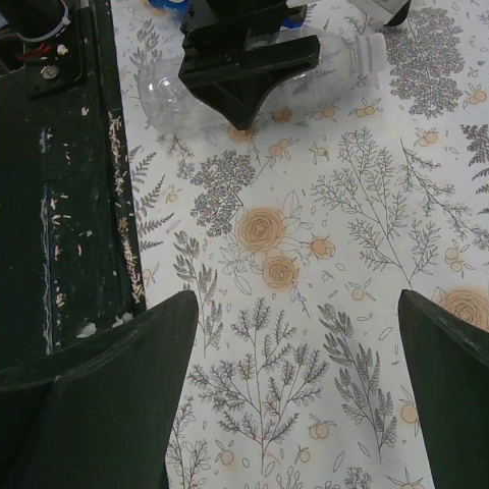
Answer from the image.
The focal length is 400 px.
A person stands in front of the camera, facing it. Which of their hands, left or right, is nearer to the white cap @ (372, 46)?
left
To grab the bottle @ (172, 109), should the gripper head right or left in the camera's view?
left
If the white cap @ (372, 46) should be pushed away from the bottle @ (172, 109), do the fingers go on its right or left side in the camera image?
left
